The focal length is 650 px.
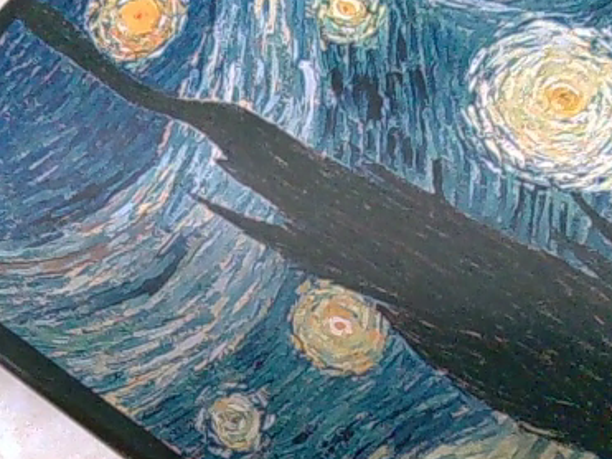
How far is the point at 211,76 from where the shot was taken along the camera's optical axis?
11.0 cm

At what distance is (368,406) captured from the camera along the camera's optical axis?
0.317ft

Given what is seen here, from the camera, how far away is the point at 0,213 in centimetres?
10.1

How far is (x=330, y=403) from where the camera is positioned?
0.316ft

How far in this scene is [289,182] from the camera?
0.347ft

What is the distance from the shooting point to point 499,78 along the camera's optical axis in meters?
0.11

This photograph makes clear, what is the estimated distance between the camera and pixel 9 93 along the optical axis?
108mm

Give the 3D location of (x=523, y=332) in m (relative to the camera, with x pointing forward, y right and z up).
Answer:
(0.101, 0.033, -0.016)

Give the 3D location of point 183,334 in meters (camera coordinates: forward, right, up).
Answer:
(0.098, -0.019, -0.016)

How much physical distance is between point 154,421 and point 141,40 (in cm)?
6.4

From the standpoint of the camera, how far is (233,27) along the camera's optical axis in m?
0.11

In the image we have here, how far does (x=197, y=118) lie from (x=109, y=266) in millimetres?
28

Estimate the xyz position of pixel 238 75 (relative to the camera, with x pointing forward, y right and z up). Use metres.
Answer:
(0.111, -0.012, 0.026)

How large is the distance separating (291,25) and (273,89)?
0.01 meters

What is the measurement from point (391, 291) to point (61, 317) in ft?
0.17

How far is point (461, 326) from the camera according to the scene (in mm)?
101

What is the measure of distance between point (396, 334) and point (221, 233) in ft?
0.10
